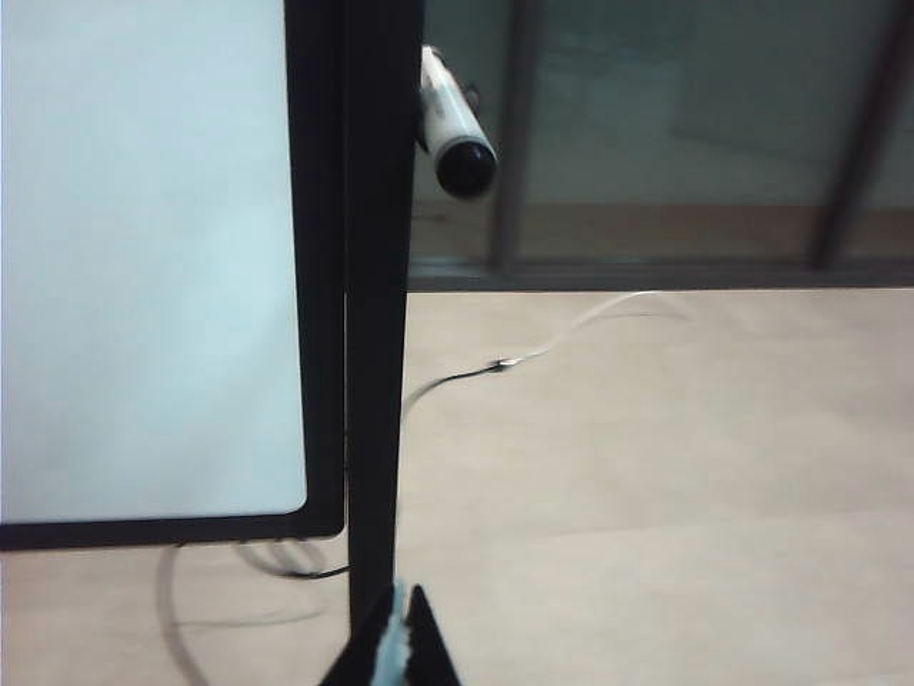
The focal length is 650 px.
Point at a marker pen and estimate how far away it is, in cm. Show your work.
Location: (452, 125)
Opposite edges: (417, 139), (473, 109)
Apparent size = √((473 - 417)² + (139 - 109)²) = 64 px
Physical size ≈ 1.7 cm
Distance from the camera = focal length × physical size / apparent size = 650 × 1.7 / 64 = 17.3 cm
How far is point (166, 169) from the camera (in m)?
0.195
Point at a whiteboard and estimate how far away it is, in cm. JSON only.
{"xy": [144, 257], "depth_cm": 20.9}
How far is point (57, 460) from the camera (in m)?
0.247
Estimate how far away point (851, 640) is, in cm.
104.8
